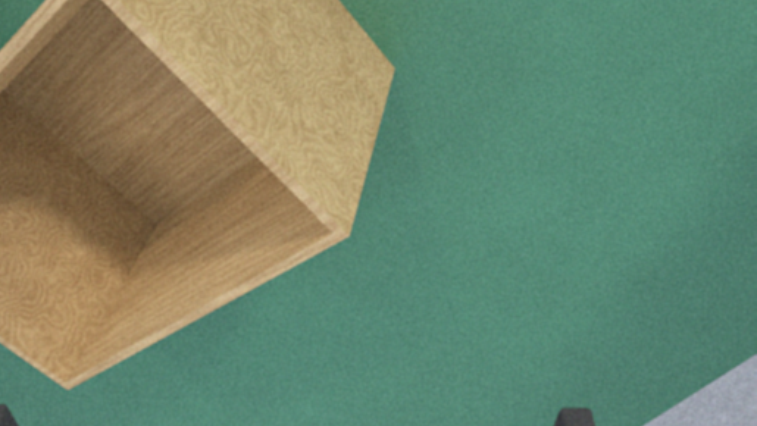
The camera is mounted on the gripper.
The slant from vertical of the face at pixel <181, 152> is 90 degrees.
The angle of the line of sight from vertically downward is 39 degrees.
